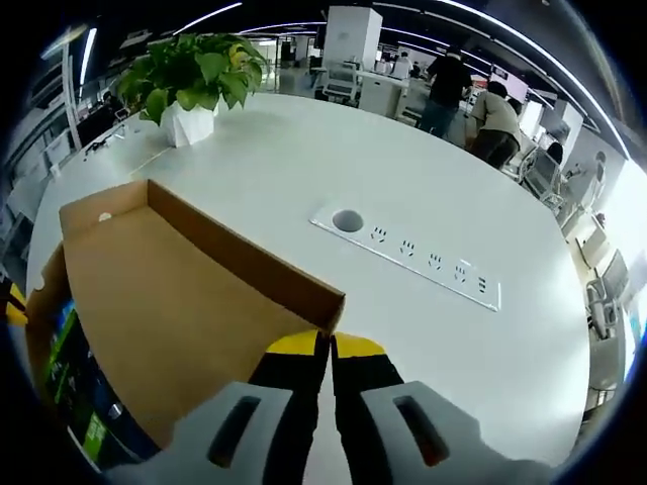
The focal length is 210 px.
Question: camera to point (306, 244) distance pls
Answer: roughly 25.2 cm

Question: Can you tell how far point (169, 302) is from the camera?
Answer: roughly 14.8 cm

Question: Estimate depth: point (156, 311).
Answer: roughly 13.7 cm

